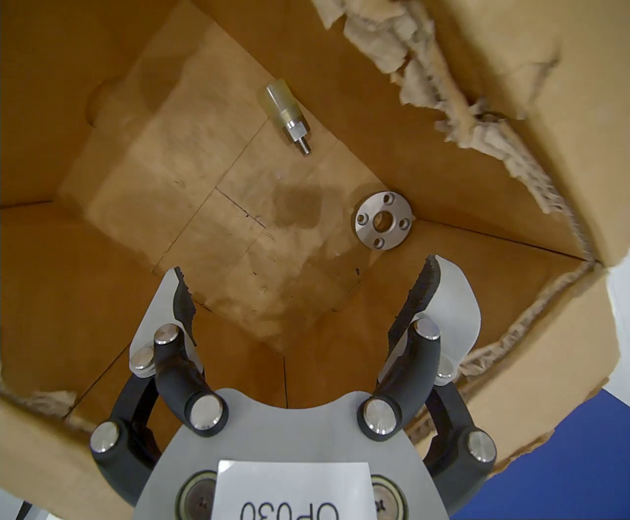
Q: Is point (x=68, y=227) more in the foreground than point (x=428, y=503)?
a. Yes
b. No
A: b.
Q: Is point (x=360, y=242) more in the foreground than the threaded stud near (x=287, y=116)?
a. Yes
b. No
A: b.
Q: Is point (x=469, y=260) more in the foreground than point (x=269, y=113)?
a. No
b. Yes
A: b.
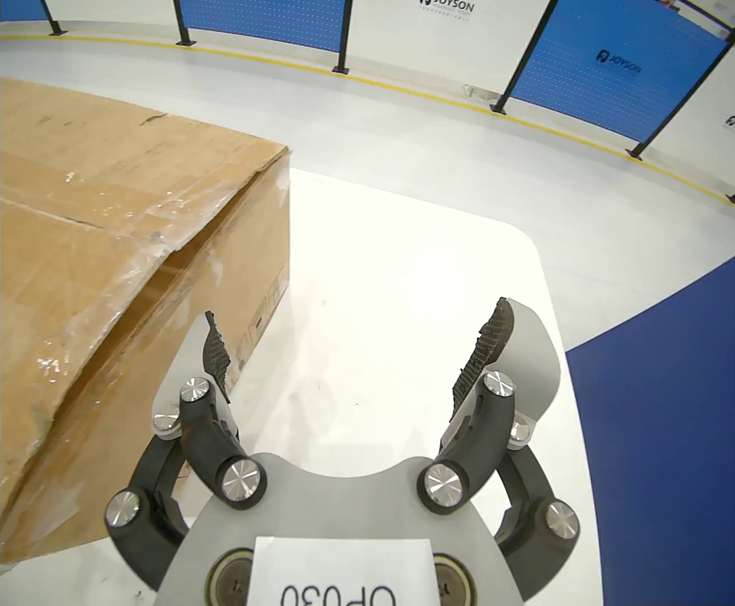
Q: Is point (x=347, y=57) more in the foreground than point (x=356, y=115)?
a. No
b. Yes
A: a.
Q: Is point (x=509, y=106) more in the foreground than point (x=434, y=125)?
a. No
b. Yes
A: a.
